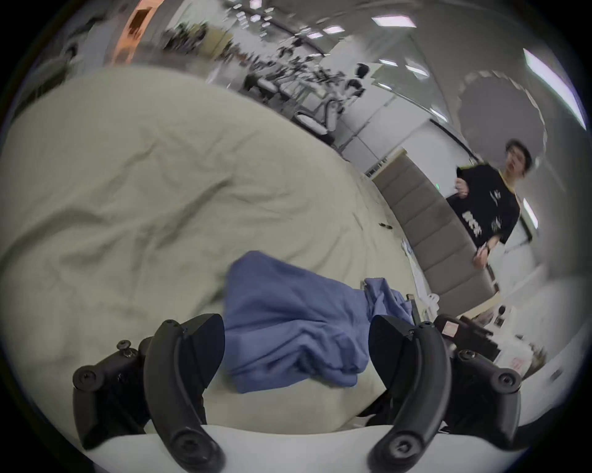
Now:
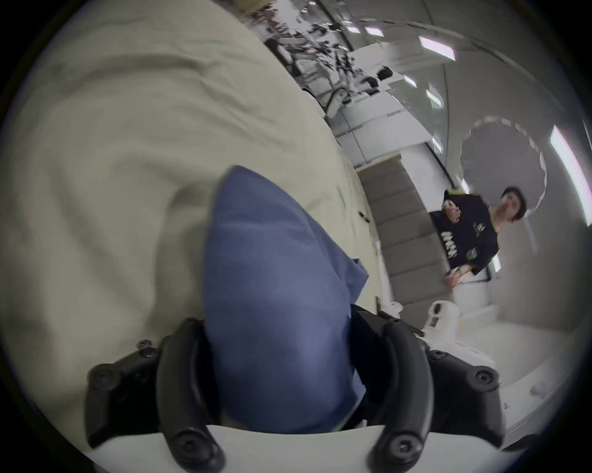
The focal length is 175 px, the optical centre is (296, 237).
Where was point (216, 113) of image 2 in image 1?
[259, 220]
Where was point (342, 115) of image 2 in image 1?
[342, 122]
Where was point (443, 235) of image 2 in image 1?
[464, 216]
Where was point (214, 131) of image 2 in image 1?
[264, 234]
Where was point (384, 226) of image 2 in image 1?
[410, 223]
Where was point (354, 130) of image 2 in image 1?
[358, 133]
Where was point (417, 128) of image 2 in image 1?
[414, 110]
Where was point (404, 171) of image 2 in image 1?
[414, 165]
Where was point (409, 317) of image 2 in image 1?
[450, 302]
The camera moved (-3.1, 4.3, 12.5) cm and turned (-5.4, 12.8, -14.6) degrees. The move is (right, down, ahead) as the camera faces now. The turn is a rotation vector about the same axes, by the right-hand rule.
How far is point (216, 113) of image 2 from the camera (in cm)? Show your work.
Same point in image 1: (259, 220)
Lens distortion: too large to triangulate
Depth by eye ~ 12.6 cm
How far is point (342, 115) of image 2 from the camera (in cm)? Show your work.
Same point in image 1: (342, 122)
Lens distortion: too large to triangulate
Depth by eye ~ 323.8 cm
